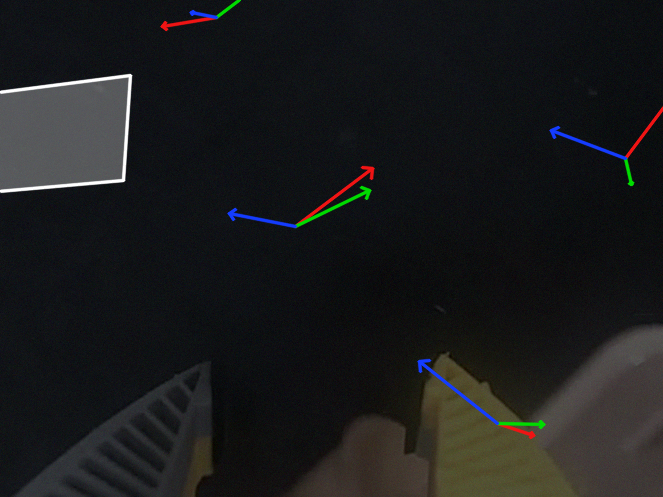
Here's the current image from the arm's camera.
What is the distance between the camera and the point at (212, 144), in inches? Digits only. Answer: 5.7
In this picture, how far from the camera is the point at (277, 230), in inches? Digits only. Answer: 6.0
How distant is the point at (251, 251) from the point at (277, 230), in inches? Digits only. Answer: 0.3
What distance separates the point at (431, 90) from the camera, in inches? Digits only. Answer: 5.8
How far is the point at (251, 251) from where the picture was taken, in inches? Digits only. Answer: 6.1
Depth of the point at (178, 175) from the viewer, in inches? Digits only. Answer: 5.7
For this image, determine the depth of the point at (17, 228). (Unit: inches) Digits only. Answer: 5.7
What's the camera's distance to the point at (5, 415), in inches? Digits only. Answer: 6.3
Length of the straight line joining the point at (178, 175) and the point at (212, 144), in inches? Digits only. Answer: 0.4
